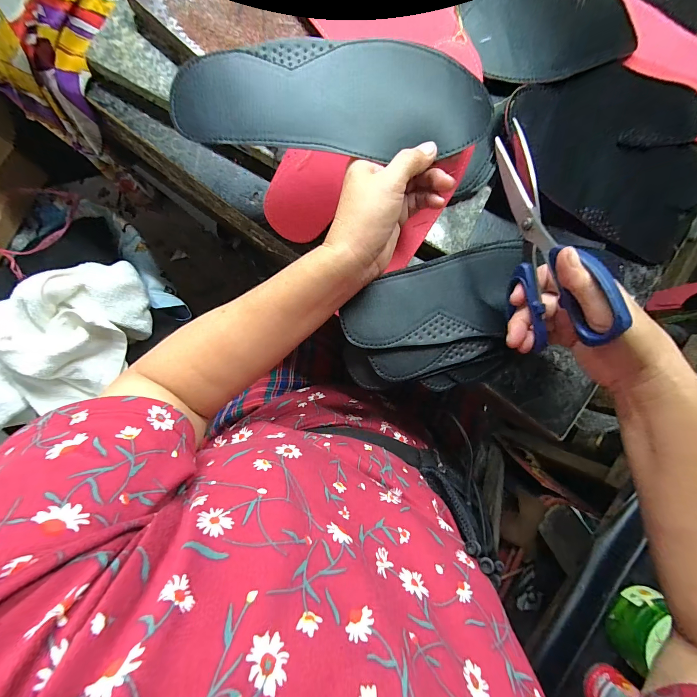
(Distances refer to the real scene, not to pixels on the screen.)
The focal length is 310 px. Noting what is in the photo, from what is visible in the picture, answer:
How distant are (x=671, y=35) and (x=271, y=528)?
0.677 meters

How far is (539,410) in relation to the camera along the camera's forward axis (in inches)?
13.47

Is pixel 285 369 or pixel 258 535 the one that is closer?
pixel 258 535

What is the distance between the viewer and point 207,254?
1013 mm

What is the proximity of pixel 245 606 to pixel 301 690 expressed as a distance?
3.8cm

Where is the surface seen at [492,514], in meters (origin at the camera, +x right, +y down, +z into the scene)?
(0.396, 0.454, 0.848)

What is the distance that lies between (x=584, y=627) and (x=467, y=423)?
1.029ft

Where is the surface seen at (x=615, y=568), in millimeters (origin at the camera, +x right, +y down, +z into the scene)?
(388, 319, 449)

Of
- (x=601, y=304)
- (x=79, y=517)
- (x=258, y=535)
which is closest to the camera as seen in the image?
(x=79, y=517)

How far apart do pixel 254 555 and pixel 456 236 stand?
0.320 metres

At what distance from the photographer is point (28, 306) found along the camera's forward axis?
35.2cm

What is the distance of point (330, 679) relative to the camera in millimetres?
131

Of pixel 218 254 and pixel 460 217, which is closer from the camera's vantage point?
pixel 460 217

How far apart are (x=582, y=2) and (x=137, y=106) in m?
0.473

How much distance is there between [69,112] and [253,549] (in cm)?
45.7

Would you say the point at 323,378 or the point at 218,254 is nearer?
the point at 323,378

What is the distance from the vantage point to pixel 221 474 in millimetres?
215

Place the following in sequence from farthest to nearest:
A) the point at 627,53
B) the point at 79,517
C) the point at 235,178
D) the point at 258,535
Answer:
the point at 627,53
the point at 235,178
the point at 258,535
the point at 79,517

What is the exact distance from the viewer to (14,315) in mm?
350

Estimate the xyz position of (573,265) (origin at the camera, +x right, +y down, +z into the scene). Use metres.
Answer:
(0.157, -0.058, 0.215)

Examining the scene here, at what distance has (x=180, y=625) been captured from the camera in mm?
124

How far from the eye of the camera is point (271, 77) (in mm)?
237

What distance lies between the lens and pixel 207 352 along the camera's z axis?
0.258 meters
